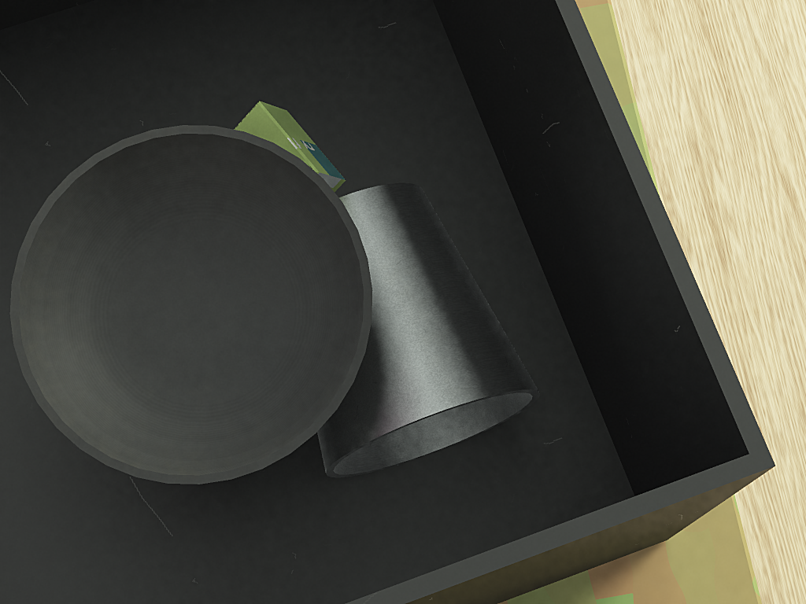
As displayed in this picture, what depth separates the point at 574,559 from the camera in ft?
1.86

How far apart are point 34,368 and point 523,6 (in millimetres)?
208

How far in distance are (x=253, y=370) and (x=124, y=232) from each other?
0.07 meters

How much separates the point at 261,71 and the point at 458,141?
0.288 feet

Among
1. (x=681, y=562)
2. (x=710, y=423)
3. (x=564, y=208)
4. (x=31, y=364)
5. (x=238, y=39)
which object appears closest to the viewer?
(x=710, y=423)

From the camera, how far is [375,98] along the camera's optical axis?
0.70 m

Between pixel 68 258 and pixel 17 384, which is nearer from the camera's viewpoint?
pixel 68 258

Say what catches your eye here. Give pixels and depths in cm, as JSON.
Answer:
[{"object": "cup", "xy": [419, 344], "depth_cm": 59.1}]

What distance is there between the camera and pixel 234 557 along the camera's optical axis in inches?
25.54

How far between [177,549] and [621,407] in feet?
0.59

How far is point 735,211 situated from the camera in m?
1.51

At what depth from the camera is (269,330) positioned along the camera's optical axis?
0.59 metres

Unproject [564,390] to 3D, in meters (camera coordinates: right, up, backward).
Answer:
(0.065, -0.035, -0.672)

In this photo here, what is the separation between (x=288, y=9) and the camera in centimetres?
71.1

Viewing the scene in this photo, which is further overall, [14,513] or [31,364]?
[14,513]

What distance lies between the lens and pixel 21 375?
2.181 feet

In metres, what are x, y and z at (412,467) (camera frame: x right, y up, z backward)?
(0.004, -0.065, -0.661)

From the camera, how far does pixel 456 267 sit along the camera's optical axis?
24.28 inches
